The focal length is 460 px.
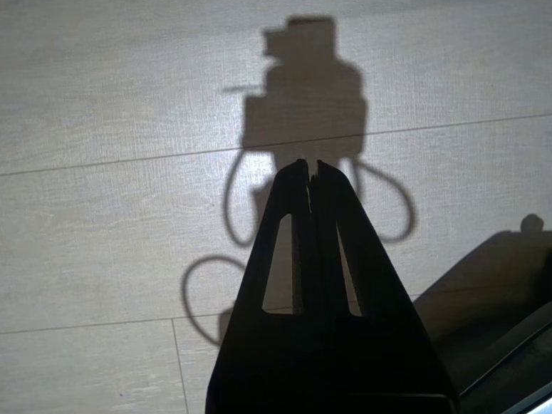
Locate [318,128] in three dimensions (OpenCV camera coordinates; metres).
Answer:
(0.047, -0.088, 0.521)

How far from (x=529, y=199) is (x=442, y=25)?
22.0 cm

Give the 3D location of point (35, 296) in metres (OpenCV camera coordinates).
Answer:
(-0.299, 0.111, 0.576)

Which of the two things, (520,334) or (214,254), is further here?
(214,254)

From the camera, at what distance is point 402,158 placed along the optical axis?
52.7 cm

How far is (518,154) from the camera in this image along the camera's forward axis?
0.523 metres

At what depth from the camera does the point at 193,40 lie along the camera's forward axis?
50.2 cm

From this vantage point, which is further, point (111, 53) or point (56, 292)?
point (56, 292)

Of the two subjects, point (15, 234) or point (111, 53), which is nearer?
point (111, 53)

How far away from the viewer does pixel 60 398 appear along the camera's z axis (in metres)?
0.611

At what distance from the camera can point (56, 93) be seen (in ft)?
1.695

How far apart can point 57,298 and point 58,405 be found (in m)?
0.155

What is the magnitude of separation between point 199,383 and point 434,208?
14.30 inches

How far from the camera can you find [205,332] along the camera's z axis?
57.9 cm

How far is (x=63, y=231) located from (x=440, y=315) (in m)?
0.463

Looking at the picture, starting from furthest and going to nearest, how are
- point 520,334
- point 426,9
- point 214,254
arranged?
point 214,254 > point 426,9 > point 520,334

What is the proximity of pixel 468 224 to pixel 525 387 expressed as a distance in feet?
0.766

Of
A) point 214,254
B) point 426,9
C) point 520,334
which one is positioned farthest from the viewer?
point 214,254

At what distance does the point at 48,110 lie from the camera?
521 millimetres

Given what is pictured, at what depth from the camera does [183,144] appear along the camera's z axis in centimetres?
52.7

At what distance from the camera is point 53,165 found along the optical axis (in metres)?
0.535

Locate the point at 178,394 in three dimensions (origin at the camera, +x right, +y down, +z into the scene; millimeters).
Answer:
(-125, 241, 602)

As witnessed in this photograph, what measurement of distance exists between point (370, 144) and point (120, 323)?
0.374 m
